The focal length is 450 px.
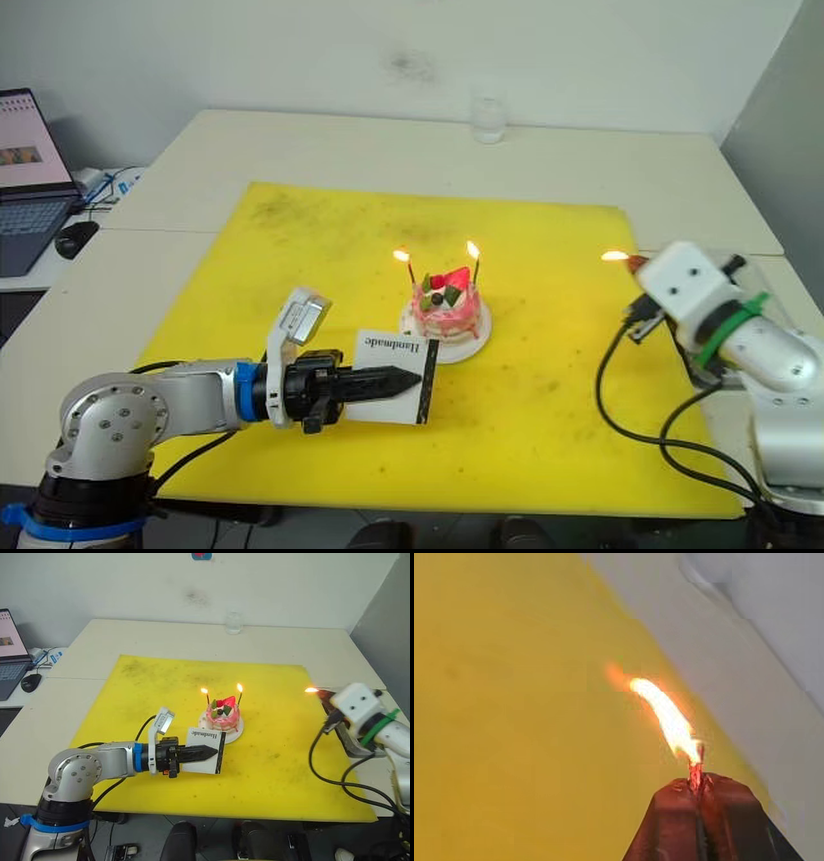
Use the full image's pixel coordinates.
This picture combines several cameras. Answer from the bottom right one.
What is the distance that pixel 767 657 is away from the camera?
1.949 feet

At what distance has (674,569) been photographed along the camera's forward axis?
0.549 metres

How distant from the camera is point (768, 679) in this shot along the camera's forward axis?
1.831 ft

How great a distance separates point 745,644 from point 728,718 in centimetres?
17.7

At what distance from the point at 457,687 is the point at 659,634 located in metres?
0.239

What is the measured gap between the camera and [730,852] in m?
0.066

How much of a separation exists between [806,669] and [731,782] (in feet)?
1.892

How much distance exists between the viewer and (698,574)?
55.8 centimetres

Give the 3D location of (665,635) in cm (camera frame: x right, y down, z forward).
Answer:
(4.7, -7.0, 44.2)

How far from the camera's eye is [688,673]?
1.409 feet

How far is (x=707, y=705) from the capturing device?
41.8 cm

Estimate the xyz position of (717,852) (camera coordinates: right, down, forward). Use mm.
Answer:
(16, 24, 70)

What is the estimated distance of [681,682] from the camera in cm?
38.6

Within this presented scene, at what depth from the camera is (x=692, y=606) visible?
52.4cm

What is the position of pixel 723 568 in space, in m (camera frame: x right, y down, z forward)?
(0.131, -0.172, 0.553)
